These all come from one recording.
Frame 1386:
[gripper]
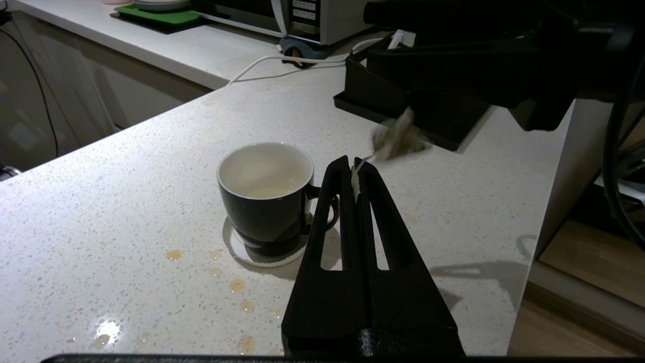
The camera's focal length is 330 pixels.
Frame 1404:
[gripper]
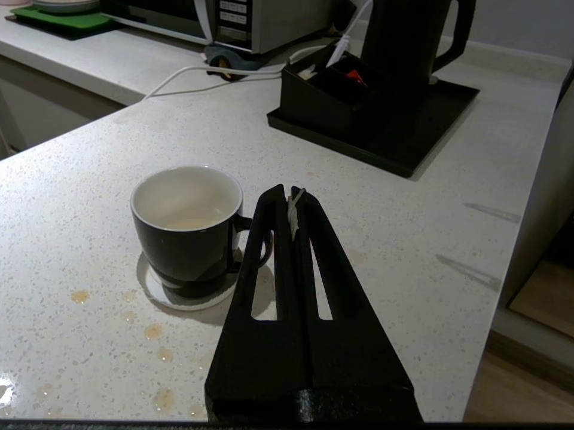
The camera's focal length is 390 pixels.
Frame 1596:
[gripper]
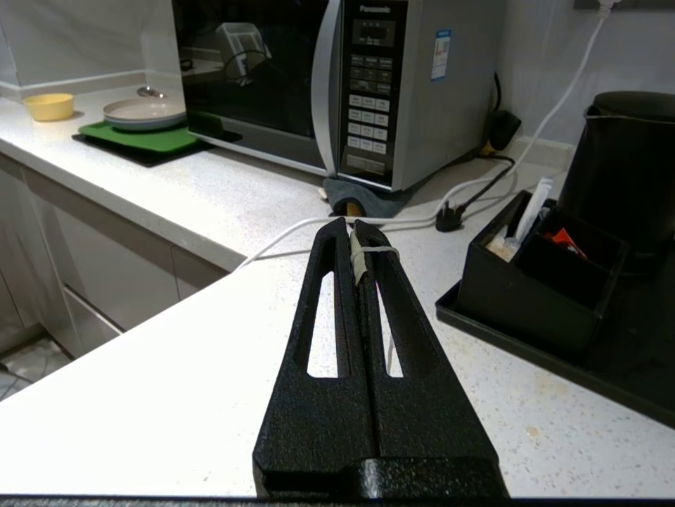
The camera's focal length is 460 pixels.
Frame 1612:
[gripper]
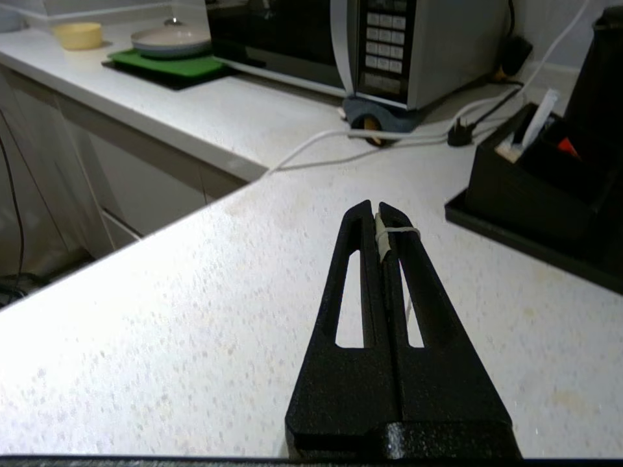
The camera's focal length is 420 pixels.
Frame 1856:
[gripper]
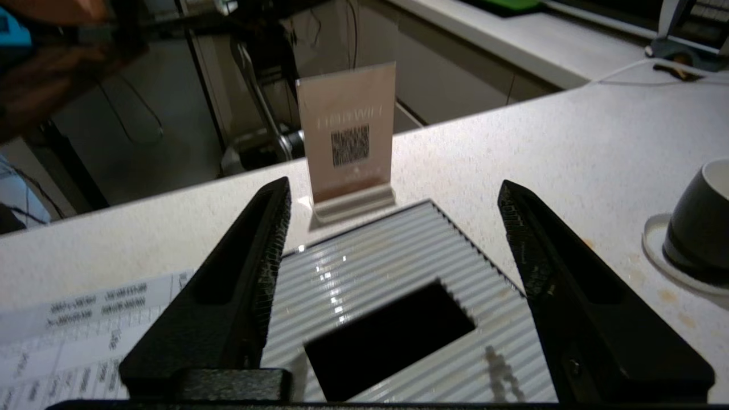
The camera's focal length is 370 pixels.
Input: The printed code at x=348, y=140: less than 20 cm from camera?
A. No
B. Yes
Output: A
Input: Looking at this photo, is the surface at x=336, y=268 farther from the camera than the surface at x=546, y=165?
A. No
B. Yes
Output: A
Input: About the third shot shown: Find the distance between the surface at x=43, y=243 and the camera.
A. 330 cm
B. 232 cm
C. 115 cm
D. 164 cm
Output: C
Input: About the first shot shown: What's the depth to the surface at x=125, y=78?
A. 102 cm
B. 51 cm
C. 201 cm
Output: A
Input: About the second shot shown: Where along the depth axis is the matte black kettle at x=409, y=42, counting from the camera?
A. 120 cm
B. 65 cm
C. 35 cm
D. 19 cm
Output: B
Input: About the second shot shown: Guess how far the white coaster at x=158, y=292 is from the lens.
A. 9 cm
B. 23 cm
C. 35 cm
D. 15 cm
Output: C
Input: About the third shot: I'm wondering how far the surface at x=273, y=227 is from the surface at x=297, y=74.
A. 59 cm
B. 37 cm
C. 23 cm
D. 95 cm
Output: C
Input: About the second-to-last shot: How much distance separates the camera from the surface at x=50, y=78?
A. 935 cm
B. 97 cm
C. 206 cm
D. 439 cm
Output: B
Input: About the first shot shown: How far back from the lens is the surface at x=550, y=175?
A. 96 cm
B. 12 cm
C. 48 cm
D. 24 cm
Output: C
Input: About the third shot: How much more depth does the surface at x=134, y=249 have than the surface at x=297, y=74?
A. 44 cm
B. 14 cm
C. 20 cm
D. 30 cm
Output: B
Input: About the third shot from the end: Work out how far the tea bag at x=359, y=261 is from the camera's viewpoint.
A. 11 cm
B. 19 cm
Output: A
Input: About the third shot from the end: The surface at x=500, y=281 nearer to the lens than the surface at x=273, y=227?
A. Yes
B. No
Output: A
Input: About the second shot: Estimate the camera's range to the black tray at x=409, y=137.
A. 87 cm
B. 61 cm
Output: B
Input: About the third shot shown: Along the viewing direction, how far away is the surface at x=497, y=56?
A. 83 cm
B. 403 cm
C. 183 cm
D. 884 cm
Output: A
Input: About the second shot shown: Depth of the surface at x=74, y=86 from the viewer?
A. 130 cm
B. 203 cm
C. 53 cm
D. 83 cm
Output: D
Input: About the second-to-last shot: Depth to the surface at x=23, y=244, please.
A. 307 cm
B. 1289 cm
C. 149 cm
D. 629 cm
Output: C
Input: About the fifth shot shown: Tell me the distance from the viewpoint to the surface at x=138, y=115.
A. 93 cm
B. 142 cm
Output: B
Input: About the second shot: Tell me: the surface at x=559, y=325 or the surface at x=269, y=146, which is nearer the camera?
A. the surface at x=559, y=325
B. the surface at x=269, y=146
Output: B
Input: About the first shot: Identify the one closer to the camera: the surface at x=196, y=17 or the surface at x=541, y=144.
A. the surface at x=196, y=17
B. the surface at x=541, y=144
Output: B
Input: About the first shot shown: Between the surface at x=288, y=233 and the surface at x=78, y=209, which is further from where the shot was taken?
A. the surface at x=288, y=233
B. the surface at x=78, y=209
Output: B
